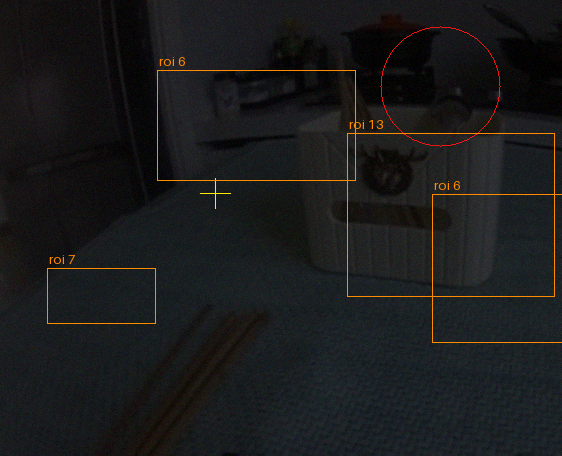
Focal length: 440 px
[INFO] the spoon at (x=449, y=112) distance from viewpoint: 0.386 meters
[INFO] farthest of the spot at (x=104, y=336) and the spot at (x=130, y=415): the spot at (x=104, y=336)
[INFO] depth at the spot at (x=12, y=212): 1.500 meters
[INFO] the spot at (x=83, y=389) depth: 0.291 meters
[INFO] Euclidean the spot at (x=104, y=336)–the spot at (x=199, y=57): 0.846 meters
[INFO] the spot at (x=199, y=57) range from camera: 1.023 meters
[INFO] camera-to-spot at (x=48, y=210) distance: 1.356 meters
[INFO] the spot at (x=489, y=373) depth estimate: 0.235 meters
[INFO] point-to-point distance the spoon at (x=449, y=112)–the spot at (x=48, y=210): 1.356 meters
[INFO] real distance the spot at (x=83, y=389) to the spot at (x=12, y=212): 1.532 meters
